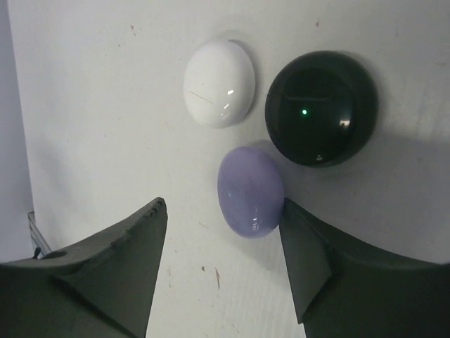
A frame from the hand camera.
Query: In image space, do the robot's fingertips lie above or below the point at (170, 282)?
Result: Above
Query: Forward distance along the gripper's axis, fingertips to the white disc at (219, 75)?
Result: 4.9 centimeters
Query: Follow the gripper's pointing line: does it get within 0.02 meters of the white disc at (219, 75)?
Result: No
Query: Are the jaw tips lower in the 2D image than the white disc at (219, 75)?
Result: Yes
